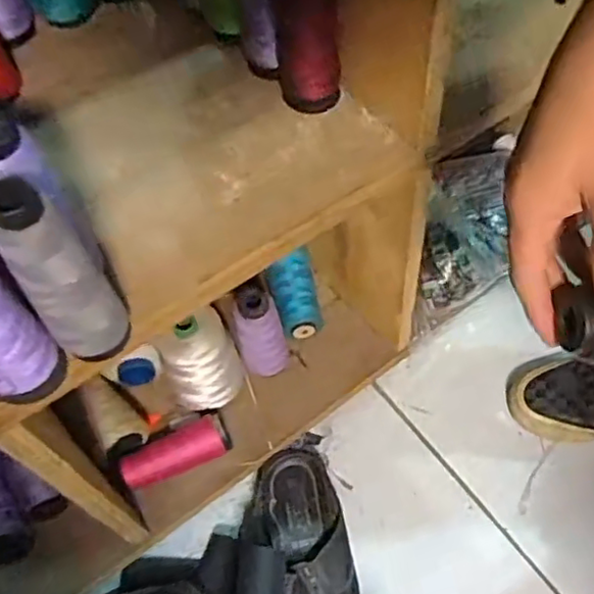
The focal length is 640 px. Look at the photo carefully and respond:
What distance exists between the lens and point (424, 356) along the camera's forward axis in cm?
78.6

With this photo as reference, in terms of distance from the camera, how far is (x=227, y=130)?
50.7cm

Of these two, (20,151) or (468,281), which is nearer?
(20,151)

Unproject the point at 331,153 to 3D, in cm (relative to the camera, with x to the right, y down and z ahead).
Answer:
(2.8, -10.3, 49.2)

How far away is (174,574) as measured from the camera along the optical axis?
0.649 meters

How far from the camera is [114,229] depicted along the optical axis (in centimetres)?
45.0

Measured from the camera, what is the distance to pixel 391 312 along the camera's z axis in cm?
68.7

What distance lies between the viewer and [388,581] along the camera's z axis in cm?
65.9

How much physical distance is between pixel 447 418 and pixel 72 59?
50.8cm

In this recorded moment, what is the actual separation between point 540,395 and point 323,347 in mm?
259

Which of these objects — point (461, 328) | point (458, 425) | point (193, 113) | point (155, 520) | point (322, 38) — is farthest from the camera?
point (461, 328)

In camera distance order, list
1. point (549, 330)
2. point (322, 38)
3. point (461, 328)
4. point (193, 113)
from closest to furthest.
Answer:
point (549, 330), point (322, 38), point (193, 113), point (461, 328)

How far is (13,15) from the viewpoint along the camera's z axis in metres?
0.548

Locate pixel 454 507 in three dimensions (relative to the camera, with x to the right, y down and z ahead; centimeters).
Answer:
(17.9, 23.9, 68.0)

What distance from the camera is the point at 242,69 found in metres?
0.538

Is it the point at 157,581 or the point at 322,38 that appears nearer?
the point at 322,38

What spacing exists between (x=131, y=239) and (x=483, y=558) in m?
0.485

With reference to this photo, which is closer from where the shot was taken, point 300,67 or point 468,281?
point 300,67

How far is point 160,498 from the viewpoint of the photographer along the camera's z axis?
0.643 metres

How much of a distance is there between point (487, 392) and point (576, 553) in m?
0.216

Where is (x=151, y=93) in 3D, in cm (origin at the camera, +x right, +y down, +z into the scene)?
(-10.5, -14.9, 52.7)

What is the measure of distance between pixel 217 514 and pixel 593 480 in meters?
0.437
